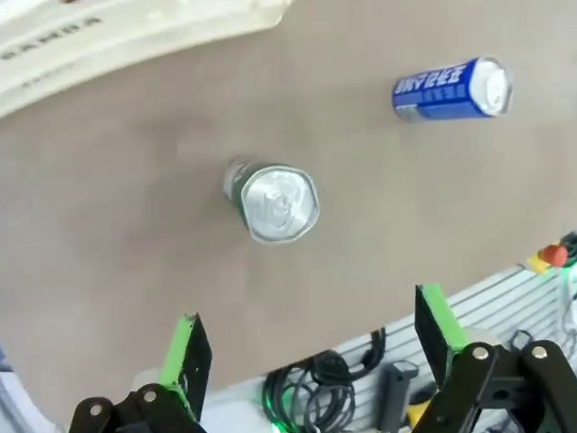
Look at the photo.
Q1. How far are the point at (111, 282) and the point at (47, 350) from each other?
A: 0.215 m B: 0.122 m
A1. B

Q2. Give the depth of the point at (418, 213) relative to the camera.
A: 0.235 m B: 0.784 m C: 0.429 m
A2. C

Q3. how far away is the point at (291, 194) from the camera in this shot
A: 0.079 m B: 0.044 m C: 0.253 m D: 0.141 m
A3. C

Q4. Kindly provide the distance between the point at (134, 175) and the point at (418, 213).
A: 0.486 m B: 0.310 m
A4. B

Q5. Where along the depth axis is the point at (47, 350), counting from the camera?
A: 0.247 m B: 0.355 m
A5. B

Q6. If you stretched a string from the point at (170, 234) straight to the point at (174, 58), how long would it be?
A: 1.090 m B: 0.317 m C: 0.171 m D: 0.588 m
A6. C

